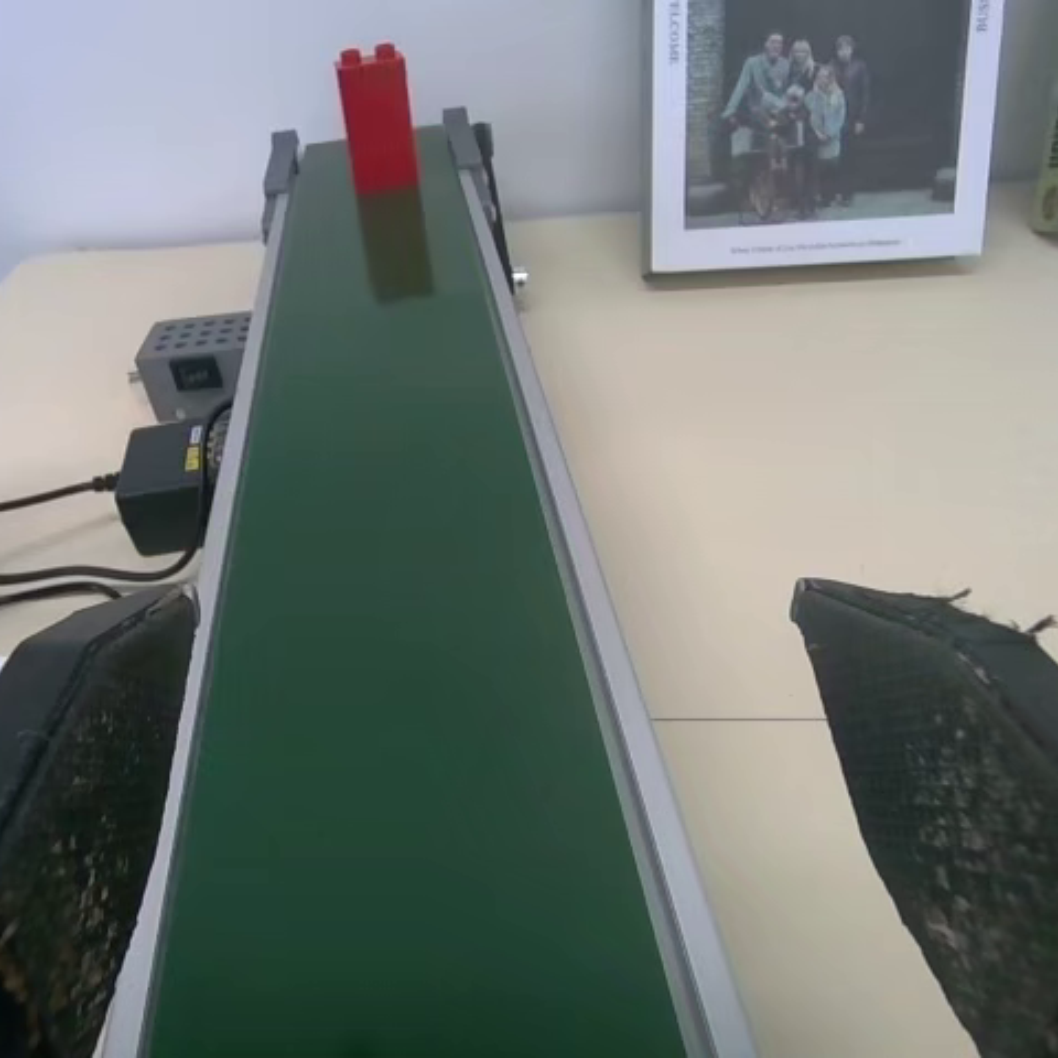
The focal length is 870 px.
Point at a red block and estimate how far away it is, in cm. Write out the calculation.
Location: (369, 82)
Opposite edges: (345, 122), (409, 114)
Size in pixels = √((409 − 345)² + (122 − 114)²) = 64 px
Real size ≈ 3.1 cm
Depth = focal length × real size ÷ size in pixels = 870 × 3.1 ÷ 64 = 42.1 cm
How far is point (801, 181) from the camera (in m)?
0.457
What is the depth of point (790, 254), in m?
0.468
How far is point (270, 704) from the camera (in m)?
0.184
